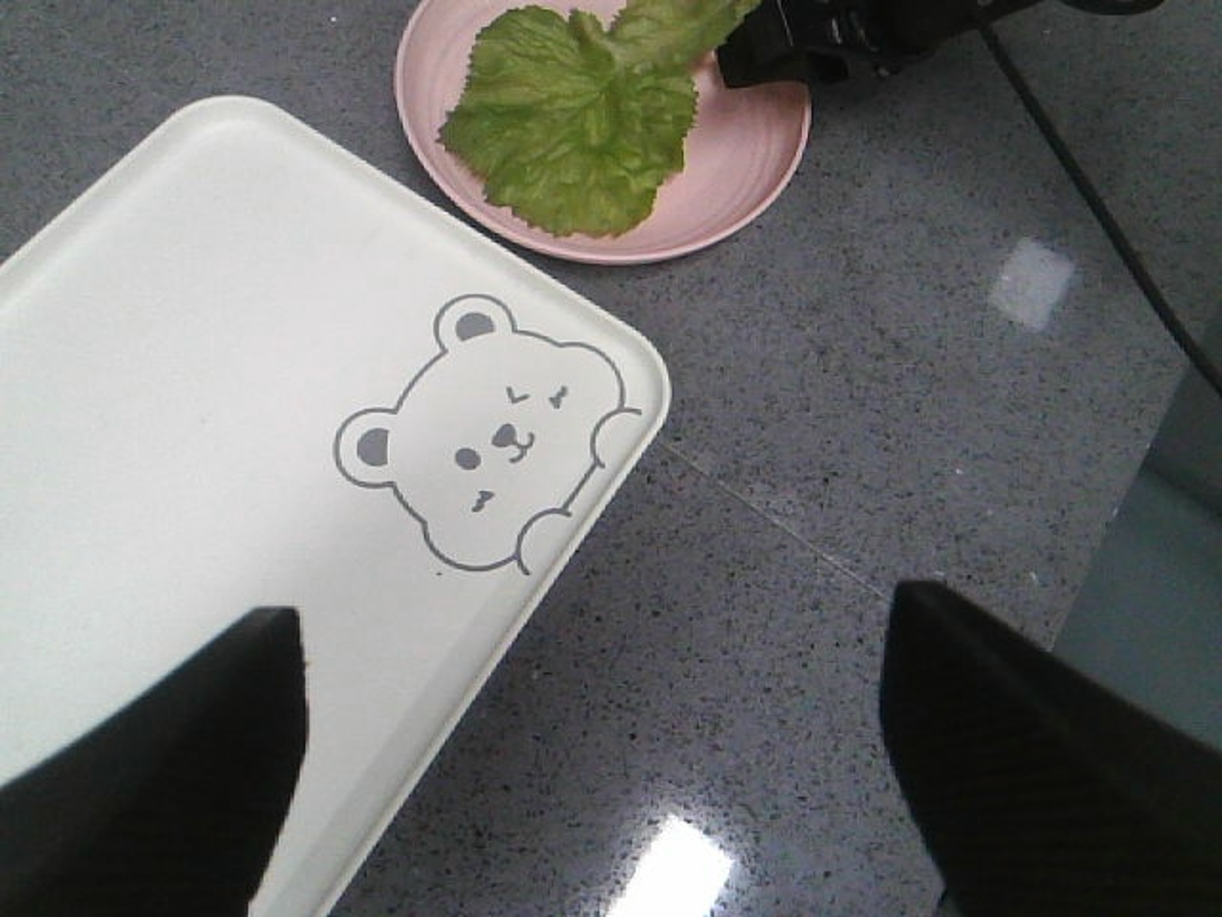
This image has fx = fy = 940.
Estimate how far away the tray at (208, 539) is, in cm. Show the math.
Actual size ≈ 24.9 cm
Endpoints: (92, 724), (422, 201)
Size in the image = √((422 − 92)² + (724 − 201)²) = 618 px
Distance = focal length × actual size / size in the image = 940 × 24.9 / 618 = 37.9 cm
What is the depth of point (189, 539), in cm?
37.1
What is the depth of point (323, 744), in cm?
34.6
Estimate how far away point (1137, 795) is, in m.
0.071
